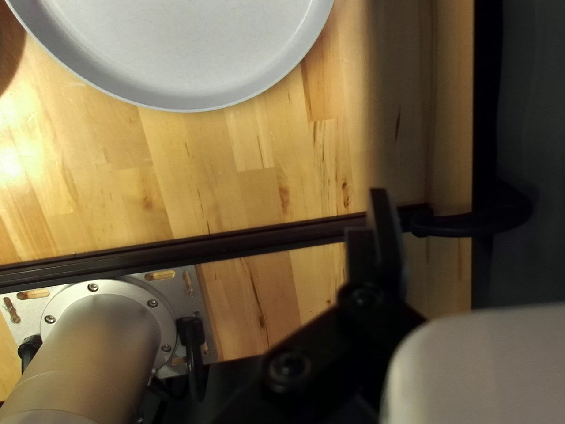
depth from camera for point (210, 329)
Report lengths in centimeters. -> 50 cm
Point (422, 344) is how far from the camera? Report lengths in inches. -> 3 in
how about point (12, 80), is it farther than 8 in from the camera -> yes
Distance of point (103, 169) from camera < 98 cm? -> yes
